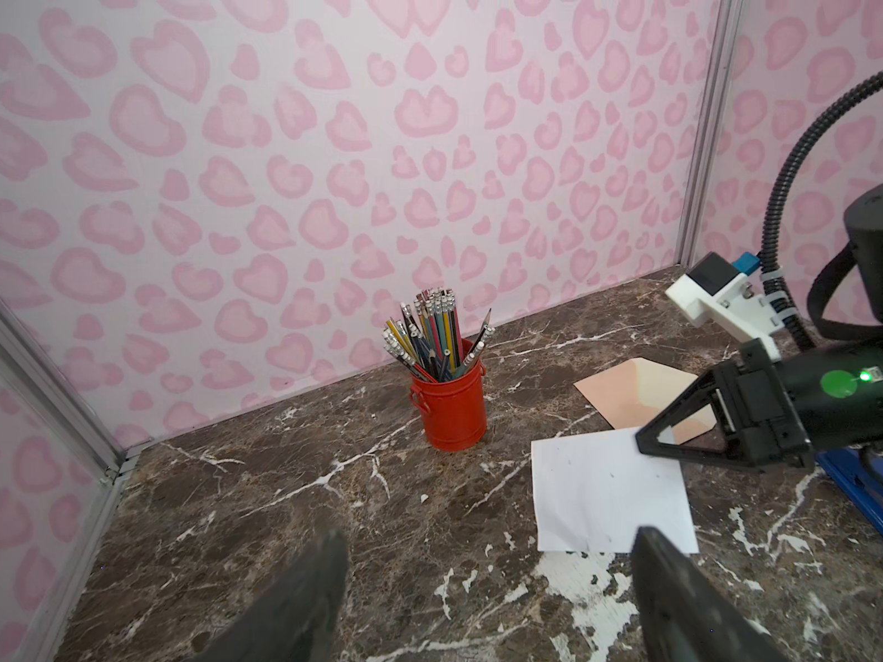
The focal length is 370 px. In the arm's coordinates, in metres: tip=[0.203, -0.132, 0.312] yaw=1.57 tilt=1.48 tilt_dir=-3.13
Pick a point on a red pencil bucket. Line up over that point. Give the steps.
Red pencil bucket: at (451, 407)
Where the gripper would land: below the image
Gap right in the image ~ -0.056 m
Gap up in the image ~ 0.307 m
Image right, in the arm's axes = (cos(yaw), sin(yaw)) = (cos(1.57), sin(1.57)) = (0.001, 1.000)
Image up, in the arm's axes = (-sin(yaw), cos(yaw)) = (-1.000, 0.001)
Move = gap right * image right + gap up * image up = -0.056 * (0.001, 1.000) + 0.307 * (-1.000, 0.001) = (-0.307, -0.056) m
New position = tip + move = (0.203, -0.132) + (-0.307, -0.056) = (-0.104, -0.188) m
Distance to move = sqrt((-0.307)**2 + (-0.056)**2) = 0.312 m
Lined up before moving (within 0.02 m)? 0.312 >= 0.02, so no
